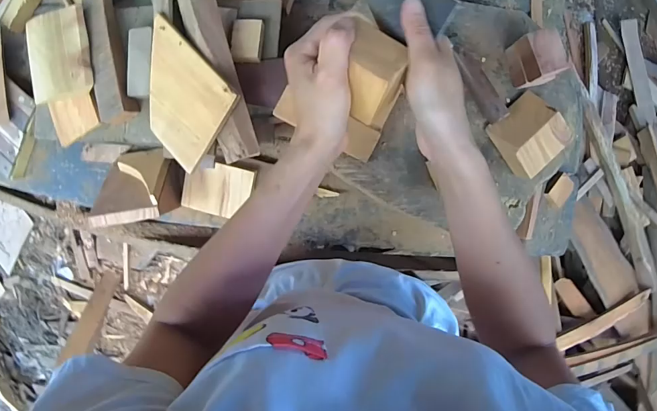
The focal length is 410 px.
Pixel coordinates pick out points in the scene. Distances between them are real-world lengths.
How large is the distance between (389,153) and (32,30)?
60.0cm

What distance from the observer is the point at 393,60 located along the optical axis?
0.981ft

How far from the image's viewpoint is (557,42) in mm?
472

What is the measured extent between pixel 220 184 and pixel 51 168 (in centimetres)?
39.6

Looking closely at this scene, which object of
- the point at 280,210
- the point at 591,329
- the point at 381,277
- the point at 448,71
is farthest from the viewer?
the point at 591,329

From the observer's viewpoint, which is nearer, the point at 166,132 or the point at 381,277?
the point at 381,277

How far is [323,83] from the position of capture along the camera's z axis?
298 millimetres

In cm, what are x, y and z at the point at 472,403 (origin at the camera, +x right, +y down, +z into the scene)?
(8.2, 12.0, 21.3)

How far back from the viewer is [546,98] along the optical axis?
0.558m

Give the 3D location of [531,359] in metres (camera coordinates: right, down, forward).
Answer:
(0.167, 0.137, 0.303)

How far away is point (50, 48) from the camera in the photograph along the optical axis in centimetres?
50.7

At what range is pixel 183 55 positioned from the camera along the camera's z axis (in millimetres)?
527

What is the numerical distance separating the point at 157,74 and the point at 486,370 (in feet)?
1.825

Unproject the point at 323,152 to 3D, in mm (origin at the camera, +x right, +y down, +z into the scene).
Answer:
(-4, -43, 330)

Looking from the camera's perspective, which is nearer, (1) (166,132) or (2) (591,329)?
(1) (166,132)

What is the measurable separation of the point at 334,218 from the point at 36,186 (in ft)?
2.116

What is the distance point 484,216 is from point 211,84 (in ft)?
1.274

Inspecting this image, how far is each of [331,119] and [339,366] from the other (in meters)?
0.182

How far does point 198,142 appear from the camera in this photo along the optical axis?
55.0cm

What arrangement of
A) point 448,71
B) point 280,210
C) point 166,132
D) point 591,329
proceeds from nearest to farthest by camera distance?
point 448,71
point 280,210
point 166,132
point 591,329

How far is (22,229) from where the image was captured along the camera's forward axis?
124.3cm

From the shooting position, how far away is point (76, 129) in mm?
594

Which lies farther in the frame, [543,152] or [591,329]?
[591,329]
